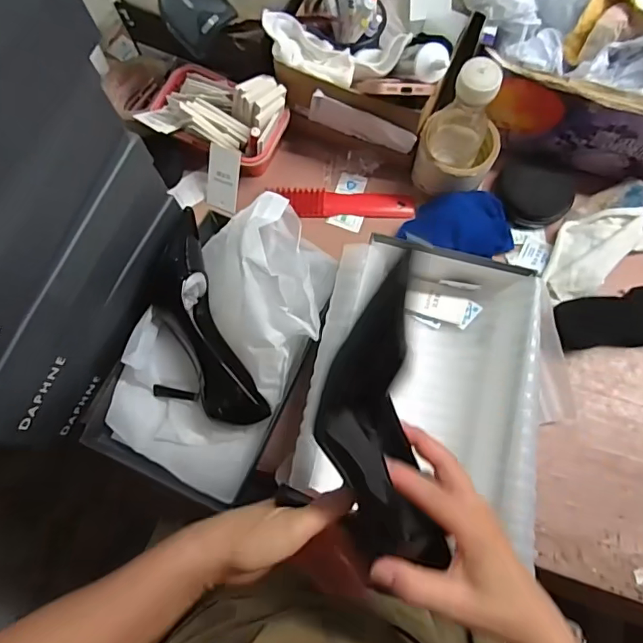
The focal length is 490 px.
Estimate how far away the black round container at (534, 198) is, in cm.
61.3
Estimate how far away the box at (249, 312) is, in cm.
52.1
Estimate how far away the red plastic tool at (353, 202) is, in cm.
63.4
